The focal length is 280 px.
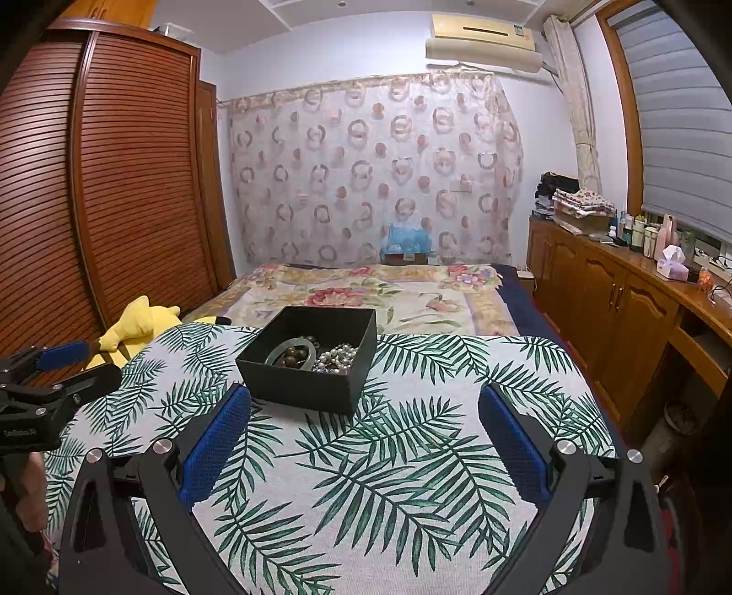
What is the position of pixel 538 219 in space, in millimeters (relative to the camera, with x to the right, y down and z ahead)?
(1289, -662, 1724)

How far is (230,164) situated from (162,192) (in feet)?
4.303

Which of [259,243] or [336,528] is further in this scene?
[259,243]

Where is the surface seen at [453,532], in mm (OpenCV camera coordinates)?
(65, 165, 151)

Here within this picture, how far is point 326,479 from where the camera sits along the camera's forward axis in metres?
0.206

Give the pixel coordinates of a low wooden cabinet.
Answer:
[613, 294]

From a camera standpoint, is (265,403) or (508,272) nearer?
(265,403)

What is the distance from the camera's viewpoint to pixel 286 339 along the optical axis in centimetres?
37.6

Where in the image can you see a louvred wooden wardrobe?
[113, 184]

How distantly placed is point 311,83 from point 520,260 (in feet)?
7.194

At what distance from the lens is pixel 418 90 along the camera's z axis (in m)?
1.580

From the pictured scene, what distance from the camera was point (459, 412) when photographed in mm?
260

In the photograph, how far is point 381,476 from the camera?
8.13 inches

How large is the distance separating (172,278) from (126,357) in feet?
2.012

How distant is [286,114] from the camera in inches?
69.58

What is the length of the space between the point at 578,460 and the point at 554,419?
0.230 m

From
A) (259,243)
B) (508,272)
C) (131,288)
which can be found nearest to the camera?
(131,288)

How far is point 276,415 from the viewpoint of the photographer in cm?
27.5

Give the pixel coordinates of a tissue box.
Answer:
[672, 264]

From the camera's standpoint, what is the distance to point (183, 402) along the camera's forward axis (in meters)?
0.288
